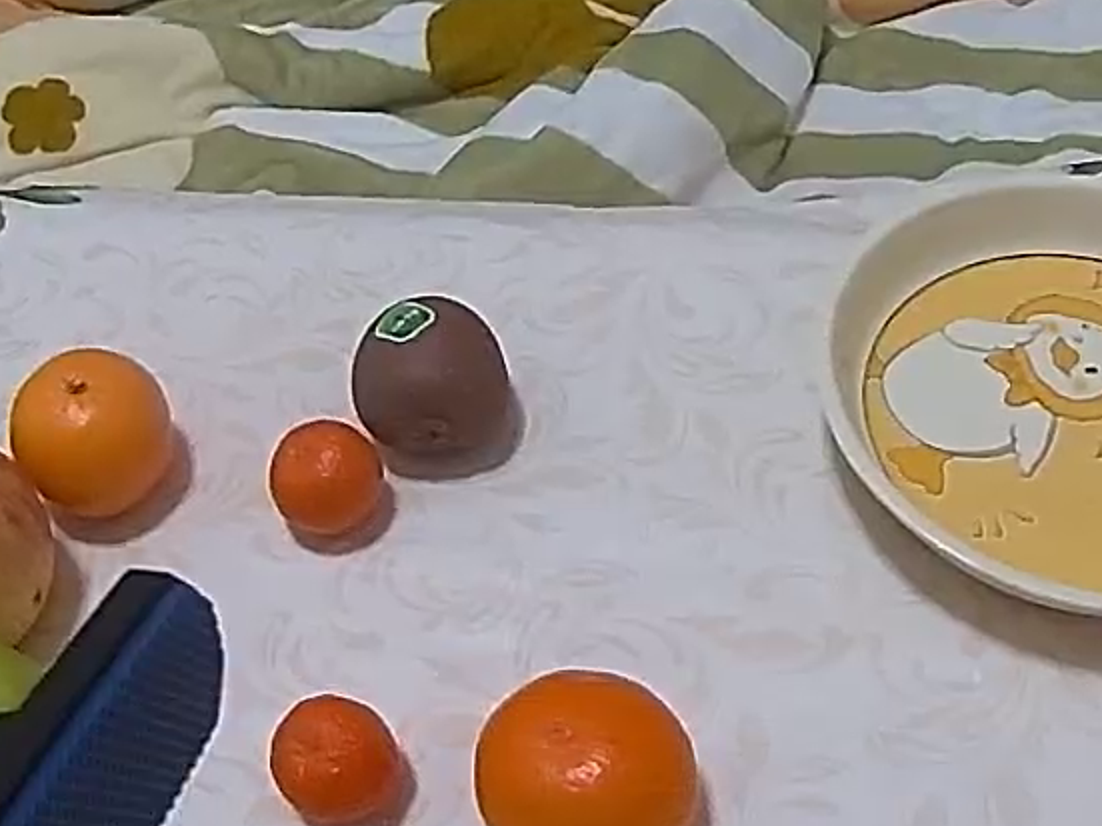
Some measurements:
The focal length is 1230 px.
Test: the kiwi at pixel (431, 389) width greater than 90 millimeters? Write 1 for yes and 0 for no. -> 0
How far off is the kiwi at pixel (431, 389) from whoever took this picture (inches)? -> It's roughly 15.2 inches from the lens.
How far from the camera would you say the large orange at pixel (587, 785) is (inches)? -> Depth: 11.1 inches.
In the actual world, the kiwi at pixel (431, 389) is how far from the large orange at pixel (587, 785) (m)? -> roughly 0.150 meters
